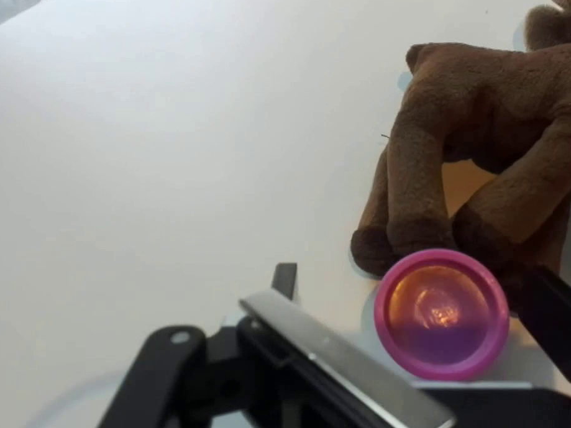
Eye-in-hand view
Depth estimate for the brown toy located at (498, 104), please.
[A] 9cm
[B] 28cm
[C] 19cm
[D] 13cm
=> [C]
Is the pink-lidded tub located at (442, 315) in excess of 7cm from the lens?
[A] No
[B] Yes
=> [B]
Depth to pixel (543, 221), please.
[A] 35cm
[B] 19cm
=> [B]
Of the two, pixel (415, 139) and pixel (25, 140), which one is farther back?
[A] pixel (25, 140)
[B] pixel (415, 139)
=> [A]
